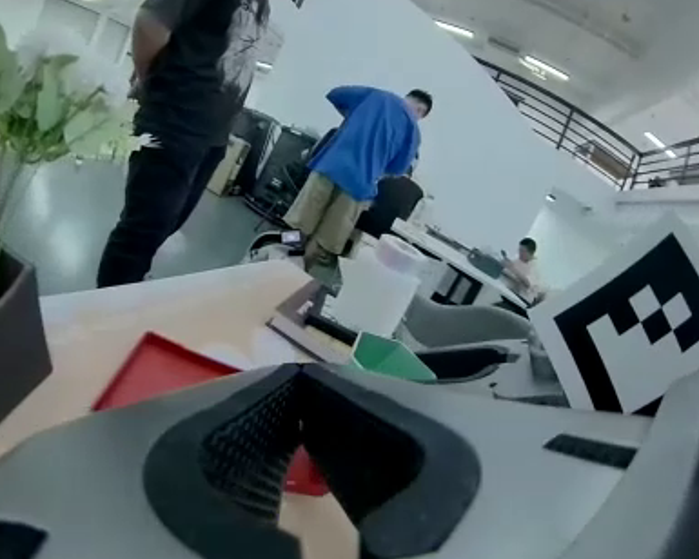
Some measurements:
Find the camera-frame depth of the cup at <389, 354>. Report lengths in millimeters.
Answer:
220 mm.
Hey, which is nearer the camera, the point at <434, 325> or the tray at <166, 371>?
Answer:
The tray at <166, 371>, it seems.
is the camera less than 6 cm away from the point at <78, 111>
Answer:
No
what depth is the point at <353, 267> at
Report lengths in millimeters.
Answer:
I'd estimate 376 mm.
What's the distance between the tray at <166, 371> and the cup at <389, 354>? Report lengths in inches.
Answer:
Roughly 7.7 in in a straight line.
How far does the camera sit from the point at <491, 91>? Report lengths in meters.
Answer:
Depth: 2.486 m.
